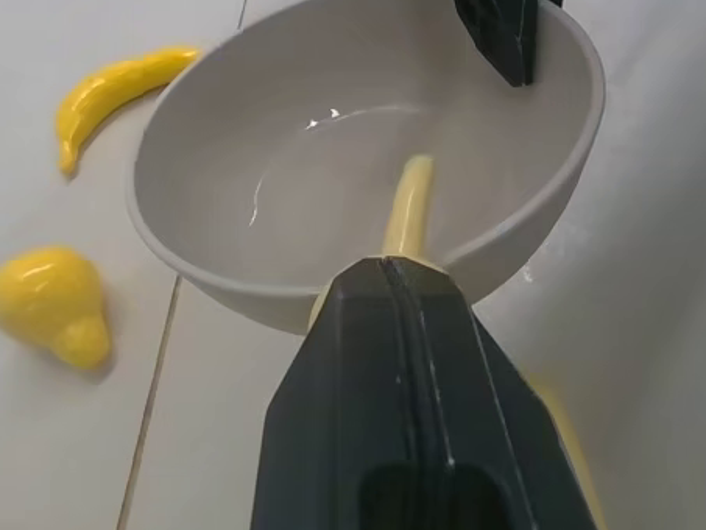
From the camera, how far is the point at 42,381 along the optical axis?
0.35m

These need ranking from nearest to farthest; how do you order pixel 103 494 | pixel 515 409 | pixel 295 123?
pixel 515 409 → pixel 295 123 → pixel 103 494

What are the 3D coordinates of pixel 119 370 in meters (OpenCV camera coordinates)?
(-0.130, 0.059, 0.342)

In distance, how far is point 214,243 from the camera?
0.19m

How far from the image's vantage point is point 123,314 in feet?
1.17

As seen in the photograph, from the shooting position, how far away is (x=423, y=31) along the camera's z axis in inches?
7.82

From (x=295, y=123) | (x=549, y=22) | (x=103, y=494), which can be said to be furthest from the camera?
(x=103, y=494)

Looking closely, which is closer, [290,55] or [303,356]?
[303,356]

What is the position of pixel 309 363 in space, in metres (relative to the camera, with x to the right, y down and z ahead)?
(-0.005, 0.011, 0.068)

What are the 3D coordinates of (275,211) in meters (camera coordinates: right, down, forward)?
(-0.025, -0.018, 0.200)

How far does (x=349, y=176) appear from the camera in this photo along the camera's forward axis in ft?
0.66

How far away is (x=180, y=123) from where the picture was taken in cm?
19.7

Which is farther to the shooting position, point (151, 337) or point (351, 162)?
point (151, 337)

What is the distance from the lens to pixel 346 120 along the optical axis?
21.5 cm

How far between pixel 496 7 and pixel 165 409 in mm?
256

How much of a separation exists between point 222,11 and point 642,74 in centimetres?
33.0

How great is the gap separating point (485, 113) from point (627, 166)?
0.616 feet

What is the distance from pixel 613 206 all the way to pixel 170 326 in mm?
253

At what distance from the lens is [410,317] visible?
7.0 cm

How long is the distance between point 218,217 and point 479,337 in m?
0.14

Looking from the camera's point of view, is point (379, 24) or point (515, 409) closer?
point (515, 409)

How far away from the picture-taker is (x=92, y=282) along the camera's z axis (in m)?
0.33

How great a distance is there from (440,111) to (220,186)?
3.05 inches
